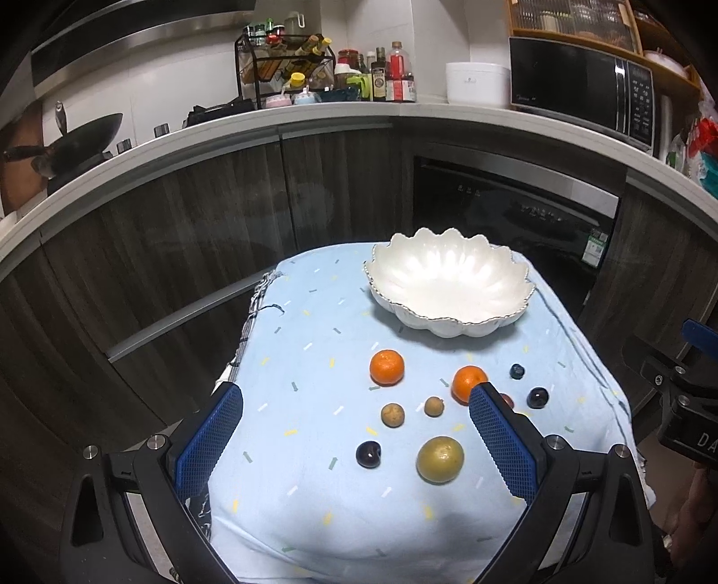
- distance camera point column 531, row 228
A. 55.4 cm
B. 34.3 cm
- A. 55.4 cm
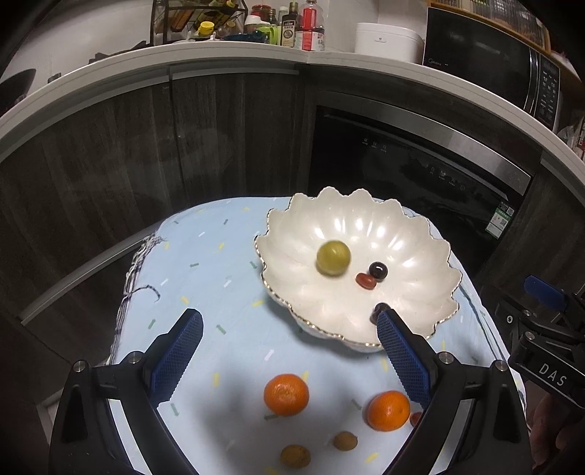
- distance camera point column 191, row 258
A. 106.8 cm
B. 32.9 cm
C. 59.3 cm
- B. 32.9 cm
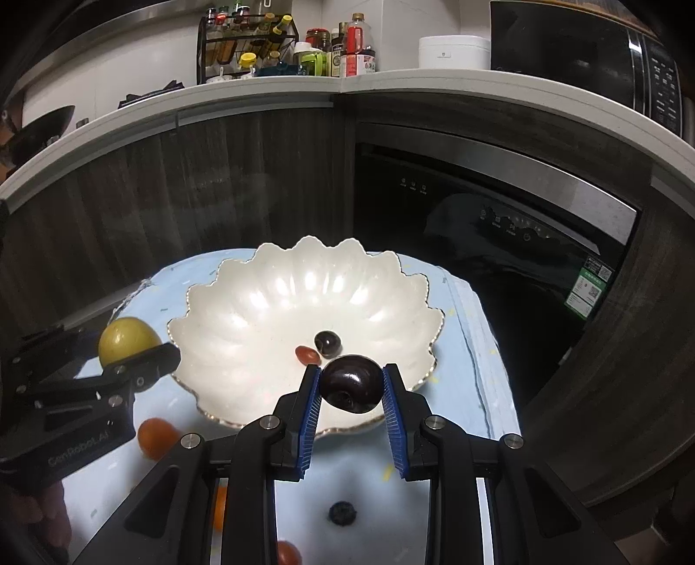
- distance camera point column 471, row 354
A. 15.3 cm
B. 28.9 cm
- B. 28.9 cm
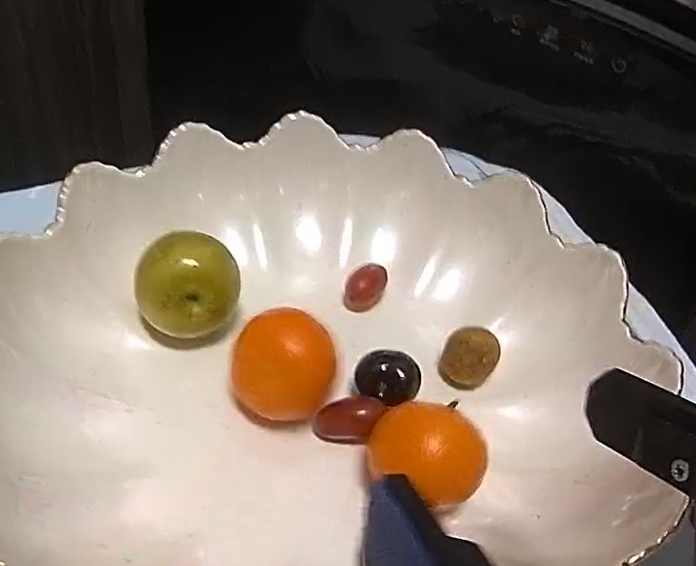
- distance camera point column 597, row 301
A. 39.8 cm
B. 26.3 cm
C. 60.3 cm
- B. 26.3 cm
